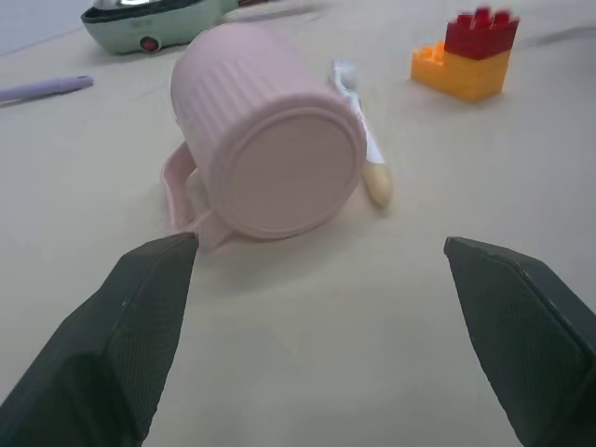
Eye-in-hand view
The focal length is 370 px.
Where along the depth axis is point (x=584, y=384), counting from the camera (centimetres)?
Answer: 5.6 centimetres
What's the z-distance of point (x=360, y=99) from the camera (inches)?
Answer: 11.1 inches
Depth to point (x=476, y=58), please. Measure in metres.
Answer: 0.239 metres
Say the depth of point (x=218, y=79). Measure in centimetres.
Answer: 15.7 centimetres
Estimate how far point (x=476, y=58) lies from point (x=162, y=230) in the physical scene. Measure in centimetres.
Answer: 22.5 centimetres
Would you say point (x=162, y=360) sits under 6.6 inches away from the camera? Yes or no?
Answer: yes
